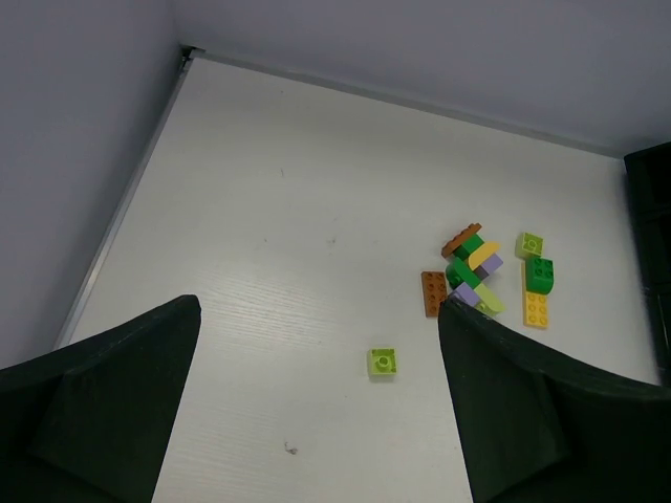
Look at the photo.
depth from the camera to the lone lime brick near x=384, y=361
20.0 inches
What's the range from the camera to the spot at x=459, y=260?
22.0 inches
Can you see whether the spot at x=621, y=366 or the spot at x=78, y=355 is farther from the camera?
the spot at x=621, y=366
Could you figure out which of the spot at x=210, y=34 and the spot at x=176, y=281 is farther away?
the spot at x=210, y=34
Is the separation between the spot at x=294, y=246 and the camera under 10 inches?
no
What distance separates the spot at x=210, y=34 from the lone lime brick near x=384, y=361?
23.1 inches
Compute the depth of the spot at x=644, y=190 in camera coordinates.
25.5 inches
